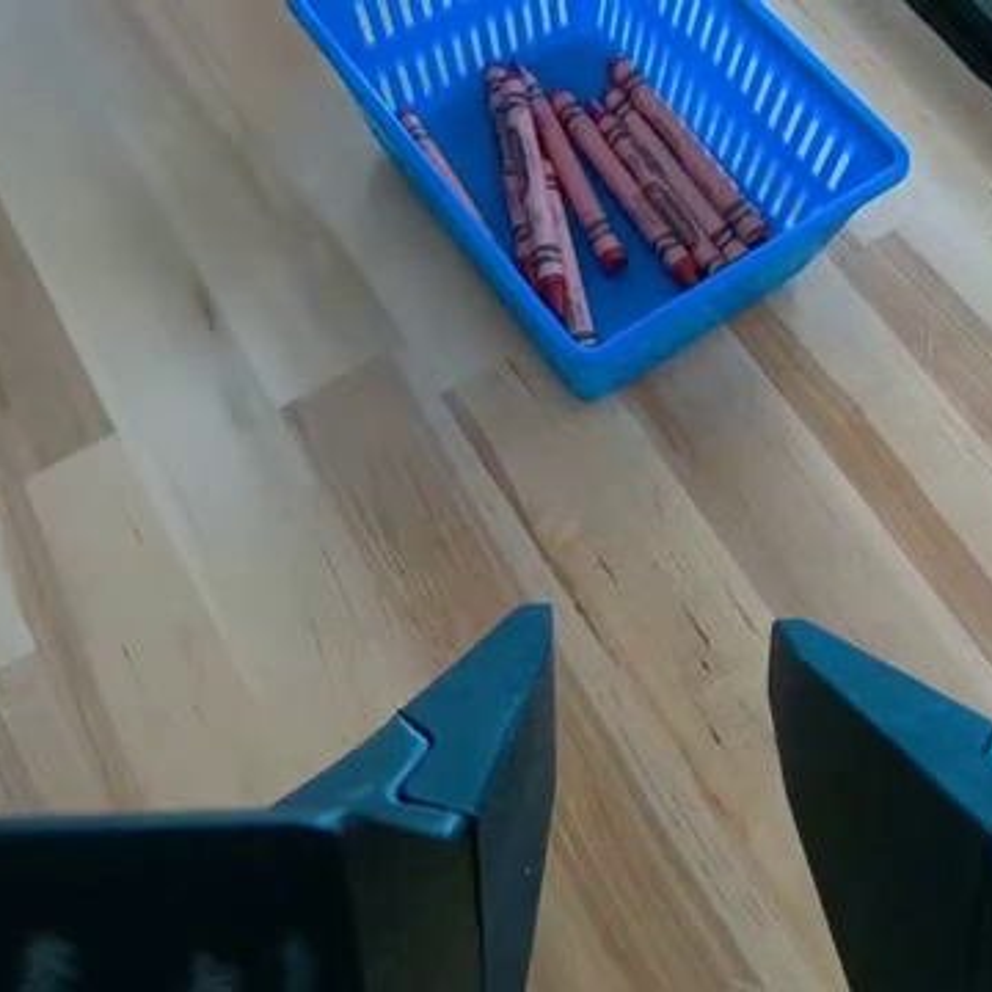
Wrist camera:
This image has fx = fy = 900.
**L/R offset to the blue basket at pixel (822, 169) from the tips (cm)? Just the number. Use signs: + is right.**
+5.5

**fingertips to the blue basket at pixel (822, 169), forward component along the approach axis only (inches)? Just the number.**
7.5

